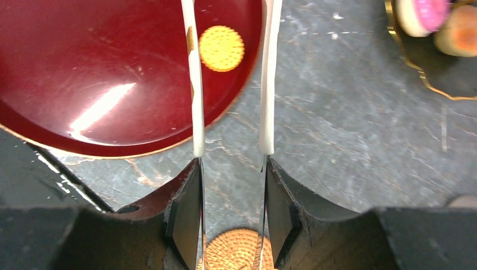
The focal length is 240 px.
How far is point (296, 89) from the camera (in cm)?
29.9
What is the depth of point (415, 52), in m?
0.306
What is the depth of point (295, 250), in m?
0.068
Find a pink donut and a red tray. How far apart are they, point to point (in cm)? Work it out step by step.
Pink donut: at (423, 14), depth ≈ 28.2 cm
Red tray: at (95, 84), depth ≈ 24.6 cm
Offset in the image plane ≈ 37.3 cm
Depth offset = 28.2 − 24.6 = 3.6 cm
Straight-line distance = √(offset in the image plane² + depth offset²) = √(37.3² + 3.6²) = 37.5 cm
